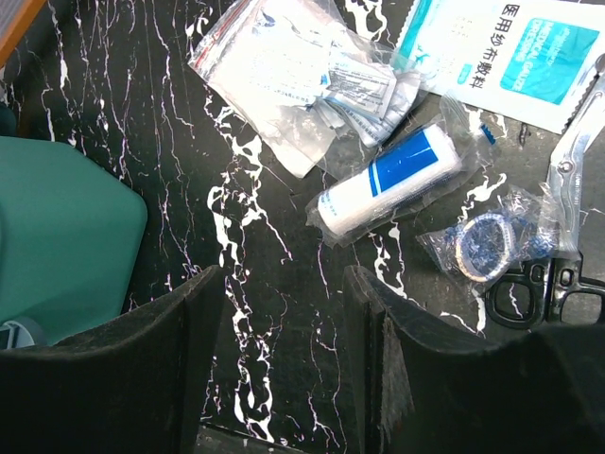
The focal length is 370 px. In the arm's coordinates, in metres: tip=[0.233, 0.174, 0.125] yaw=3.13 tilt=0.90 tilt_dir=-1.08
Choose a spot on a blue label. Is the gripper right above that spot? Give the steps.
Blue label: at (551, 52)
Spot straight below the gripper: (373, 239)
Offset right in the image ~ 0.092 m
Offset up in the image ~ 0.103 m
Image right, in the arm's axes = (cos(yaw), sin(yaw)) = (cos(3.13), sin(3.13)) = (-1.000, 0.012)
Image up, in the arm's axes = (-sin(yaw), cos(yaw)) = (-0.012, -1.000)
Move = offset right * image right + offset up * image up = 0.092 * (-1.000, 0.012) + 0.103 * (-0.012, -1.000) = (-0.093, -0.102) m
Goal = tip + move = (0.233, 0.174) + (-0.093, -0.102) = (0.140, 0.072) m
Length of the move = sqrt((-0.093)**2 + (-0.102)**2) = 0.138 m
Lined up (within 0.02 m)? 0.138 >= 0.02, so no
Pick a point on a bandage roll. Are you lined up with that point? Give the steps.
Bandage roll: at (425, 160)
Spot straight below the gripper: (373, 239)
Offset right in the image ~ 0.037 m
Offset up in the image ~ 0.048 m
Image right, in the arm's axes = (cos(yaw), sin(yaw)) = (cos(3.13), sin(3.13)) = (-1.000, 0.012)
Image up, in the arm's axes = (-sin(yaw), cos(yaw)) = (-0.012, -1.000)
Move = offset right * image right + offset up * image up = 0.037 * (-1.000, 0.012) + 0.048 * (-0.012, -1.000) = (-0.038, -0.048) m
Goal = tip + move = (0.233, 0.174) + (-0.038, -0.048) = (0.195, 0.126) m
Length of the move = sqrt((-0.038)**2 + (-0.048)**2) = 0.061 m
Lined up (within 0.02 m)? 0.061 >= 0.02, so no
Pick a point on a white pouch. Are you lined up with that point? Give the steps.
White pouch: at (517, 61)
Spot straight below the gripper: (373, 239)
Offset right in the image ~ 0.077 m
Offset up in the image ~ 0.101 m
Image right, in the arm's axes = (cos(yaw), sin(yaw)) = (cos(3.13), sin(3.13)) = (-1.000, 0.012)
Image up, in the arm's axes = (-sin(yaw), cos(yaw)) = (-0.012, -1.000)
Move = offset right * image right + offset up * image up = 0.077 * (-1.000, 0.012) + 0.101 * (-0.012, -1.000) = (-0.078, -0.100) m
Goal = tip + move = (0.233, 0.174) + (-0.078, -0.100) = (0.155, 0.074) m
Length of the move = sqrt((-0.078)**2 + (-0.100)**2) = 0.127 m
Lined up (within 0.02 m)? 0.127 >= 0.02, so no
